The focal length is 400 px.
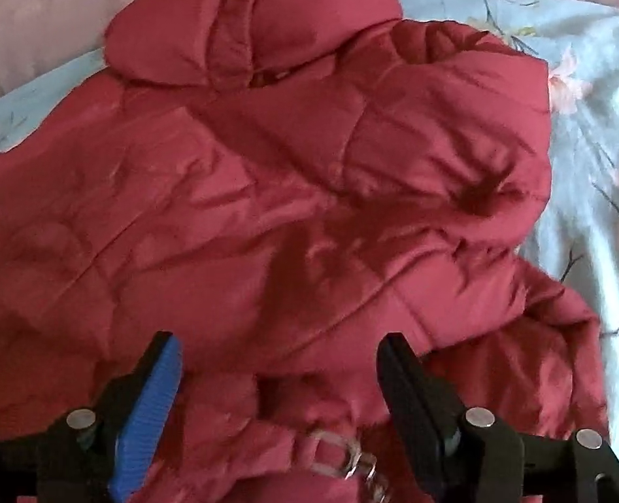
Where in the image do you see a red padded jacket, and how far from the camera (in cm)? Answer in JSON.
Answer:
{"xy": [255, 205], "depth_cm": 19.6}

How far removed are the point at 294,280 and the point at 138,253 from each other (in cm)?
8.1

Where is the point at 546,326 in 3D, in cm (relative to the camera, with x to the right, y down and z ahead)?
(10.7, 3.4, 15.7)

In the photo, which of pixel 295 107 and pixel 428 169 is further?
pixel 295 107

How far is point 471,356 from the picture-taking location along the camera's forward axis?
157 mm

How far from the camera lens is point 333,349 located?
15.3 centimetres

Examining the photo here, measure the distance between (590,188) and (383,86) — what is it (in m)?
0.148

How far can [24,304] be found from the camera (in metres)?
0.191

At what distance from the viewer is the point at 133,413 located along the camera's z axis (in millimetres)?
76

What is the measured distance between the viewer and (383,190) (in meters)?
0.191

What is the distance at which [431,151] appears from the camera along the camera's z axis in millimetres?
180

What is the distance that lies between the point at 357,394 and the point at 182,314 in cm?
8.2

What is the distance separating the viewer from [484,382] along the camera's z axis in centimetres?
14.7

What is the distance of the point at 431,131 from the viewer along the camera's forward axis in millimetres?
181

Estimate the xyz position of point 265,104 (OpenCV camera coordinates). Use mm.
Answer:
(-26, -87, 228)

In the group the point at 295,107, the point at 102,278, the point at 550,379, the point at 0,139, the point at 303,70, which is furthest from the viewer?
the point at 0,139

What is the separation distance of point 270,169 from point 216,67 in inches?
5.56
